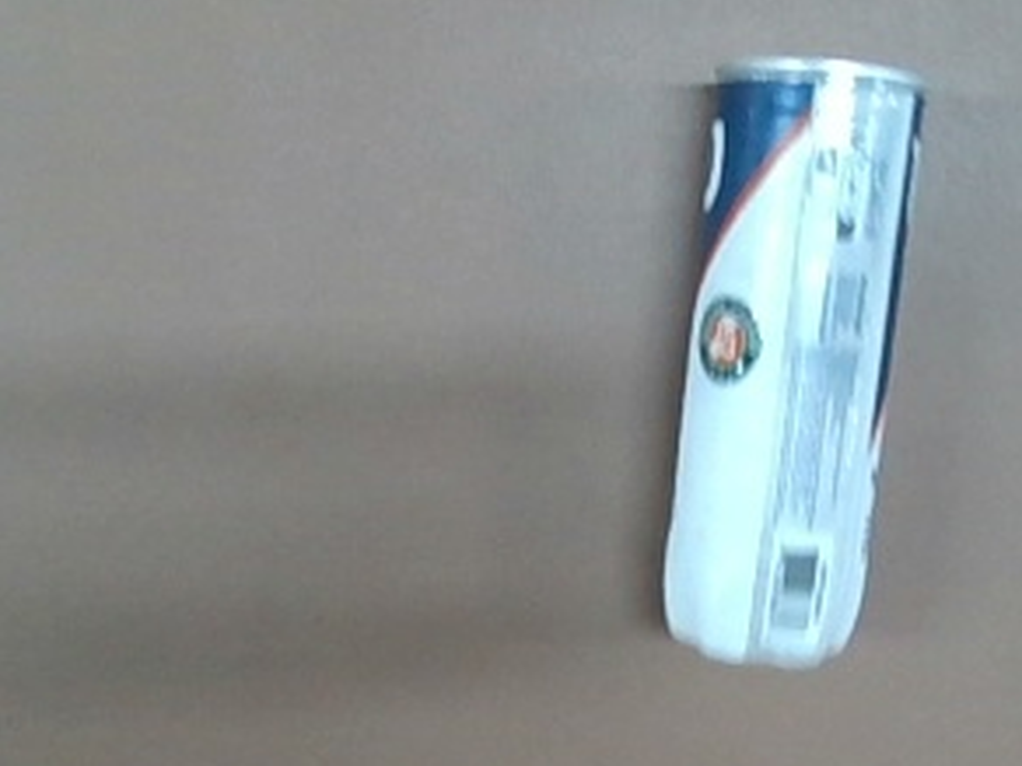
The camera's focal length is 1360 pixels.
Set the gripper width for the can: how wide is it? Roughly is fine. Roughly 7 cm
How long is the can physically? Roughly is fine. Roughly 21 cm
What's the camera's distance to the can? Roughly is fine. Roughly 45 cm
